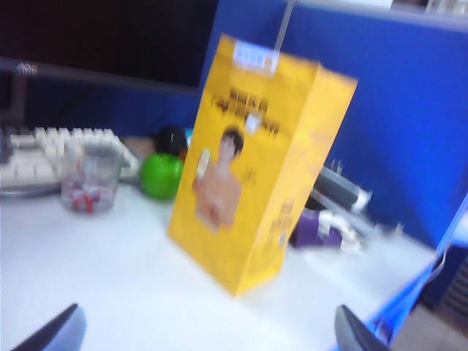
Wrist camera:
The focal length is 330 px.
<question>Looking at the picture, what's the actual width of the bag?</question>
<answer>About 6.6 inches</answer>
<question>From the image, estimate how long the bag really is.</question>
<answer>About 11.1 inches</answer>
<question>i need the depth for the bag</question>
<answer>About 14.7 inches</answer>
